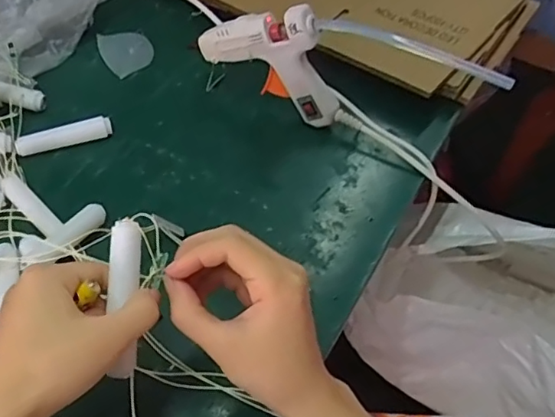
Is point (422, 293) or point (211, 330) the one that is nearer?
point (211, 330)

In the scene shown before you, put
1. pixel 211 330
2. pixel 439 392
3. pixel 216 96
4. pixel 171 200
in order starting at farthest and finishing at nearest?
pixel 439 392
pixel 216 96
pixel 171 200
pixel 211 330

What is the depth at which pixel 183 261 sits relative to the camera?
0.321 metres

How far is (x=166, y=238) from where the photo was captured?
455 millimetres

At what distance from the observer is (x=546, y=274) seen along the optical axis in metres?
0.920

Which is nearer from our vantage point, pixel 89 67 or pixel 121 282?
pixel 121 282

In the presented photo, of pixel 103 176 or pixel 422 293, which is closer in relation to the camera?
pixel 103 176

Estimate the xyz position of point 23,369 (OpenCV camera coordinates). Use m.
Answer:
(-0.120, 0.075, 0.250)

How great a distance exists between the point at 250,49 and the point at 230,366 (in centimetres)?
31.8

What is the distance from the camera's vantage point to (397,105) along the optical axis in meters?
0.595

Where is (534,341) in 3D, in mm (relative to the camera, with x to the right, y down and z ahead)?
(254, 136, 624)

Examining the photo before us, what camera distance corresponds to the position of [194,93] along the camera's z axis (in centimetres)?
59.2

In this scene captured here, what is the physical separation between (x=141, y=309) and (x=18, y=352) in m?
0.068

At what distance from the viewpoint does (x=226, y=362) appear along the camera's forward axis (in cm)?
31.3

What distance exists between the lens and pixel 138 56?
62.2 centimetres

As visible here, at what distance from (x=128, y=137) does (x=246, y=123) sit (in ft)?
0.381

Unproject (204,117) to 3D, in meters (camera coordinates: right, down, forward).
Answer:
(-0.075, -0.089, 0.569)

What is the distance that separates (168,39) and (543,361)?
1.702ft

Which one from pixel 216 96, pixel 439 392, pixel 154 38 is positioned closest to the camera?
pixel 216 96

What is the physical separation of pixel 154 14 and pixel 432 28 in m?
0.310

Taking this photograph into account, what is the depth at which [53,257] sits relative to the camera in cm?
40.7

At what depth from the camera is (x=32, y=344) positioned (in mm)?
257

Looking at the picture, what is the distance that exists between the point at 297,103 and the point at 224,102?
3.03 inches
